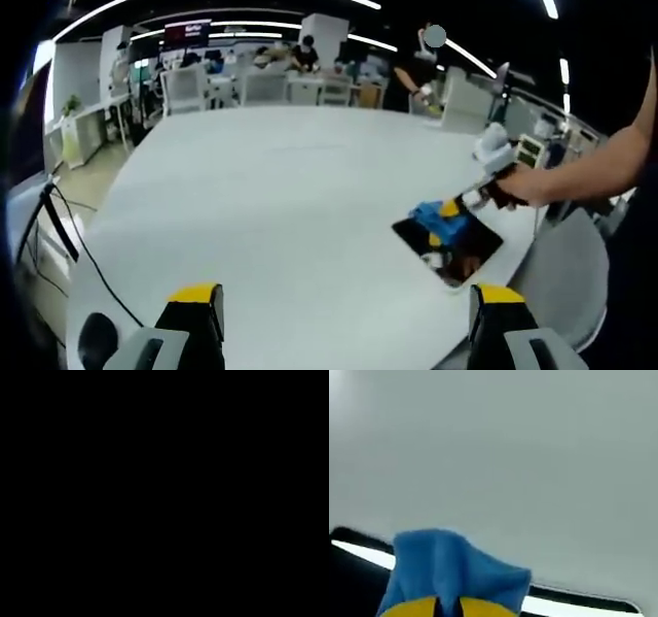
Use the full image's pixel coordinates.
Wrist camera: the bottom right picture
Input: What is the true 3D distance from point (398,574) to point (410,527)?
(A) 4 in
(B) 2 in
Output: B
Input: Calculate the distance from point (442,517) to the blue cleaning cloth at (452,567).
(A) 2 in
(B) 20 in
(C) 5 in
(D) 10 in
Output: A
Input: Please compare point (410,527) and point (398,574) and say which is nearer to the camera.
(A) point (410,527)
(B) point (398,574)
Output: B
Input: What's the range from the camera to the blue cleaning cloth at (452,567)?
(A) 3 in
(B) 4 in
(C) 2 in
Output: B
